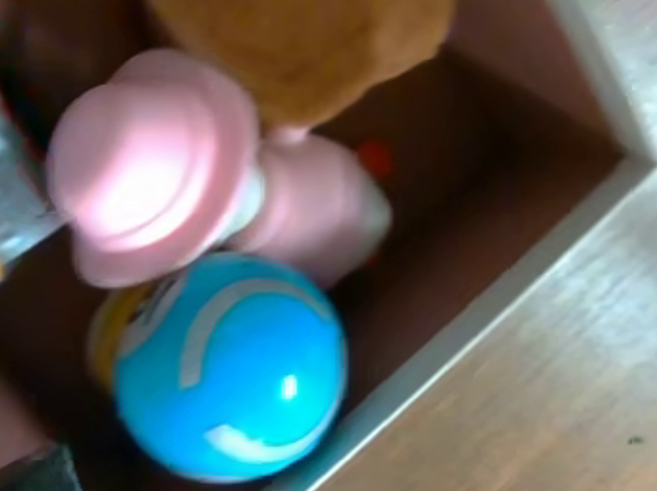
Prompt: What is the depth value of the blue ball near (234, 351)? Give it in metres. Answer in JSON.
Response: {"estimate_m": 0.145}

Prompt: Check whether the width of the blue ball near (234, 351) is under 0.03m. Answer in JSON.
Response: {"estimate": false}

